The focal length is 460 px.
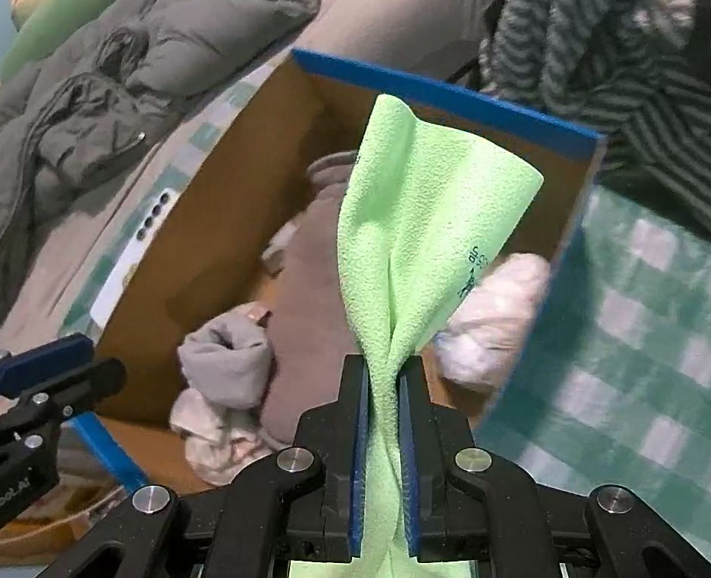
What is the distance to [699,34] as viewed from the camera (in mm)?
272

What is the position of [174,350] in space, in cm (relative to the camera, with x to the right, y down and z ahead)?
(-14.2, 4.9, 34.0)

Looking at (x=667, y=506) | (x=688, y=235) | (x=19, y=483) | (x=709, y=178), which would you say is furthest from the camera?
(x=709, y=178)

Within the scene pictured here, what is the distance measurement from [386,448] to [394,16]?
3.017 feet

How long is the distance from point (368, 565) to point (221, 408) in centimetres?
20.5

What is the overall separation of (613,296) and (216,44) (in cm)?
81.0

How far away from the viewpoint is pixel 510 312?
10.43 inches

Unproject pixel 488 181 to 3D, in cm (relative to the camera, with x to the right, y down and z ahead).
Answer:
(3.7, -3.0, 12.4)

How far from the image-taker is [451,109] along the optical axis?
0.848 ft

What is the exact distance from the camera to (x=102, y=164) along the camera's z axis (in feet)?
2.699

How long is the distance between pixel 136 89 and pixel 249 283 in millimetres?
713

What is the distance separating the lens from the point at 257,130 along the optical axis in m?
0.314

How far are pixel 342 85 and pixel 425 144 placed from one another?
0.205 m

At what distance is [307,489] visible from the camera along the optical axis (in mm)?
79

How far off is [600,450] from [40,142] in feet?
3.520

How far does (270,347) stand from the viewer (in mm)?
288

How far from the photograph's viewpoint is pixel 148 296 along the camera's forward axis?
29.9 centimetres

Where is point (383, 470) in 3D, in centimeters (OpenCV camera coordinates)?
(0.7, 5.0, 12.0)

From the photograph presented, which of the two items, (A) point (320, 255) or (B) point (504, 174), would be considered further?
(A) point (320, 255)

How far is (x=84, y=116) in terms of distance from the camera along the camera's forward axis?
0.801m

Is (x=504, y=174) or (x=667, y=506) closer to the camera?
(x=504, y=174)

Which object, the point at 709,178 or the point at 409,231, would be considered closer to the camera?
the point at 409,231

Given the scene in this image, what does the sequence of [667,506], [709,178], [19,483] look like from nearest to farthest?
[19,483]
[667,506]
[709,178]
